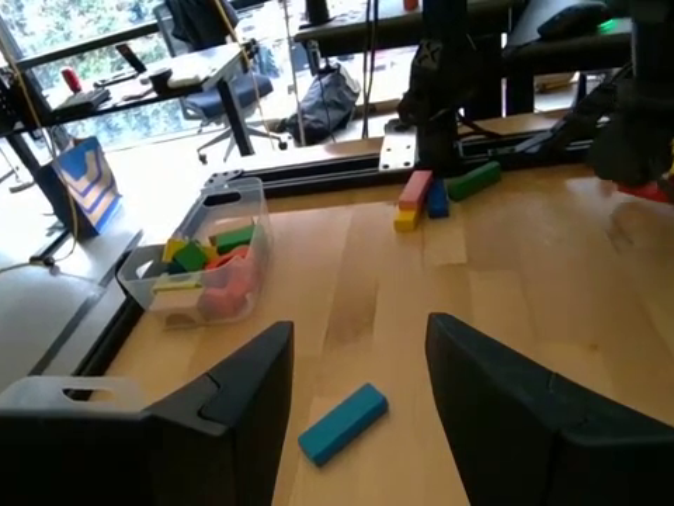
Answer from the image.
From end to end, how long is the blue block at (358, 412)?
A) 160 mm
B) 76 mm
B
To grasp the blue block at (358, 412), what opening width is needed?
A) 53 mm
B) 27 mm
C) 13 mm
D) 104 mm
B
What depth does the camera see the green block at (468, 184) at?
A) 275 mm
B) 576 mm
B
